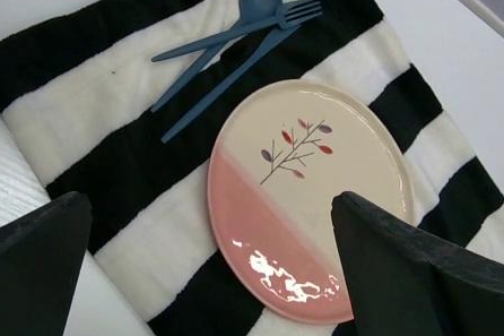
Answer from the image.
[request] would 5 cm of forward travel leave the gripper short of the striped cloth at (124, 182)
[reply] yes
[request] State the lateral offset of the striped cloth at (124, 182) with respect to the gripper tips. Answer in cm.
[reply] left 7.0 cm
